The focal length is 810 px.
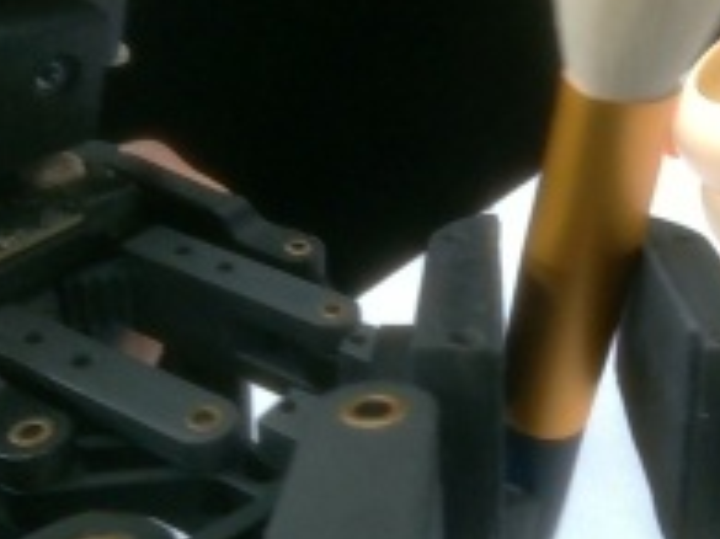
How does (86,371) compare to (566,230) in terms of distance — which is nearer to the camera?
(566,230)

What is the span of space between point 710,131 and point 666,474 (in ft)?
0.633

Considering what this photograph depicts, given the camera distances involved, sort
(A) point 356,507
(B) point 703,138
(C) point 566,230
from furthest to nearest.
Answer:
(B) point 703,138 → (C) point 566,230 → (A) point 356,507

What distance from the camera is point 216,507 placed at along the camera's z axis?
0.117 metres

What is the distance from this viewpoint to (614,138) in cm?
7.8

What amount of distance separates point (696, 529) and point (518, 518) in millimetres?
36

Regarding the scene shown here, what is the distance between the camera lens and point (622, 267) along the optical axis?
0.281 feet

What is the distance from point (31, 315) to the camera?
5.42 inches

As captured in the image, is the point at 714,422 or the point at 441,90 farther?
the point at 441,90

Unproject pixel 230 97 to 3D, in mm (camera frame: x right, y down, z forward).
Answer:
(-113, -156, 744)

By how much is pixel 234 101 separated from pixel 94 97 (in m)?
0.591

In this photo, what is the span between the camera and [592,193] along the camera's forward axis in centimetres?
8.1

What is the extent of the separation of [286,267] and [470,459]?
0.284 feet

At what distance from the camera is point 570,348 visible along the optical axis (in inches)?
3.48

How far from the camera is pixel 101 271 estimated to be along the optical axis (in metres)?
0.157

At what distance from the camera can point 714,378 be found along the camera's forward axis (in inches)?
2.71

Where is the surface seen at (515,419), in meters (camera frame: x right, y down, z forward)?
(0.020, 0.019, 0.101)

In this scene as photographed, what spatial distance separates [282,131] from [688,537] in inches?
27.86

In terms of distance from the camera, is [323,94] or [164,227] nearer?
[164,227]

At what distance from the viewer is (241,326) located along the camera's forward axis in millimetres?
151

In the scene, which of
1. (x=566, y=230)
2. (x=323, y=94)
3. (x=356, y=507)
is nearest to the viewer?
(x=356, y=507)

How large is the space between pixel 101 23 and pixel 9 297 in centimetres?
5.5

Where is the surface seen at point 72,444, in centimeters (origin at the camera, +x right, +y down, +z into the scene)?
(-3.7, 2.3, 11.4)
